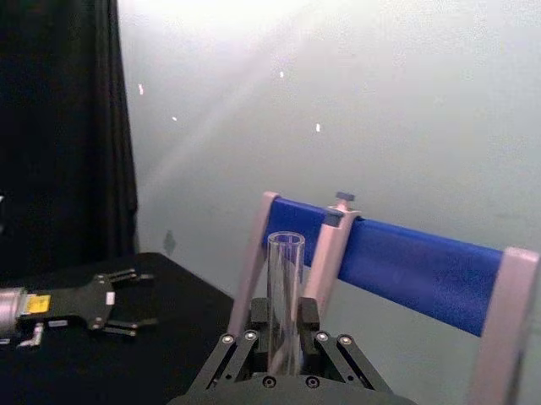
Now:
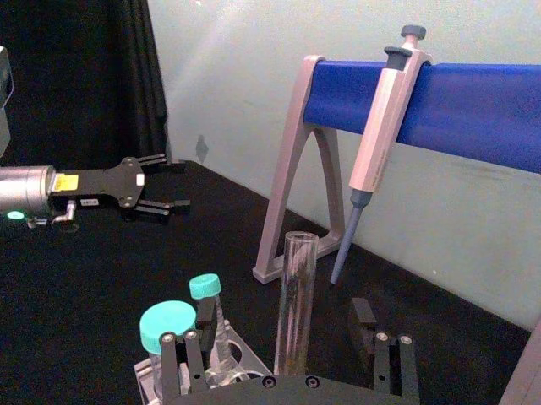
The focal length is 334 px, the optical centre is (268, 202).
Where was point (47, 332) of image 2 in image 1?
out of view
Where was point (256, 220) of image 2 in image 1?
[220, 323]
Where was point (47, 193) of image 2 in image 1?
[17, 317]
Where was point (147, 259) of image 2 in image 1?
[108, 372]
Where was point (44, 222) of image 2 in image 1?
[5, 341]
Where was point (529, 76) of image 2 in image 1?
[428, 242]
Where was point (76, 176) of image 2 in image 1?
[47, 297]
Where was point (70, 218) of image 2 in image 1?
[37, 342]
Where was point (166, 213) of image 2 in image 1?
[133, 333]
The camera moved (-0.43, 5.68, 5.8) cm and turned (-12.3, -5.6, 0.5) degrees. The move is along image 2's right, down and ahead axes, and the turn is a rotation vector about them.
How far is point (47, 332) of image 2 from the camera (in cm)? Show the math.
Same point in image 1: out of view, so can't triangulate
Estimated depth ≈ 35.1 cm
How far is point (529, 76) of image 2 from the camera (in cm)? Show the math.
Same point in image 1: (428, 242)
Lens distortion: small
With the camera's turn undone = (428, 242) rotated by (12.3, 5.6, -0.5) degrees = (470, 169)
Shift in y = 169 - 76 = 93 px
Pixels from centre = 169 - 202 = -33 px
Depth = (focal length * move down - pixels from centre * move ahead) / shift = (334 * 5.68 - (-33) * 5.8) / 93 = (1897.12 - (-191.4)) / 93 = 2088.52 / 93 = 22.5 cm
